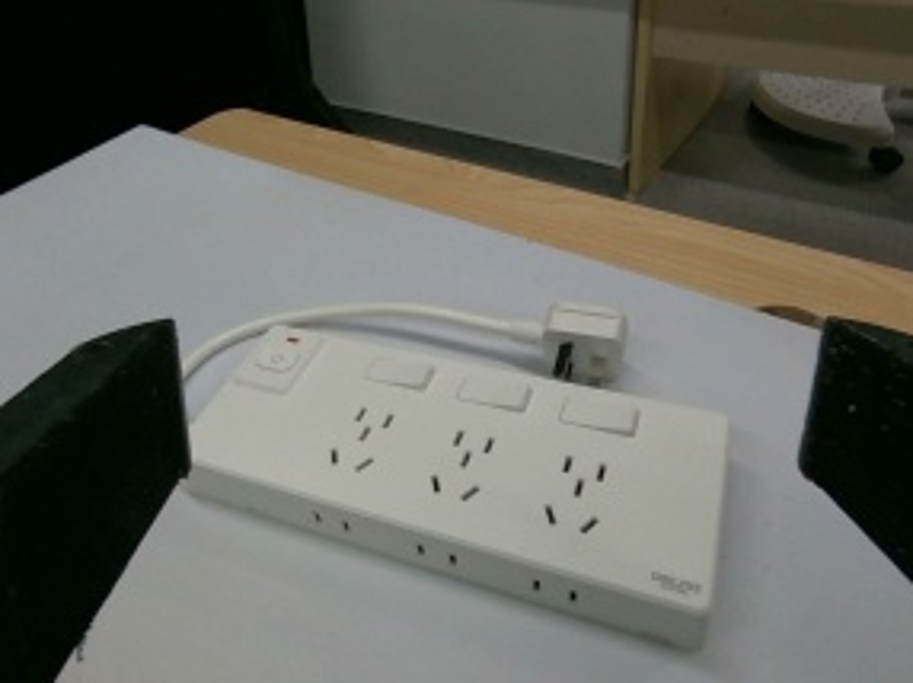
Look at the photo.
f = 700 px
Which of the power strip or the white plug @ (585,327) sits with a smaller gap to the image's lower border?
The power strip

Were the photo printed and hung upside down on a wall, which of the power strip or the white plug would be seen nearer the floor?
The white plug

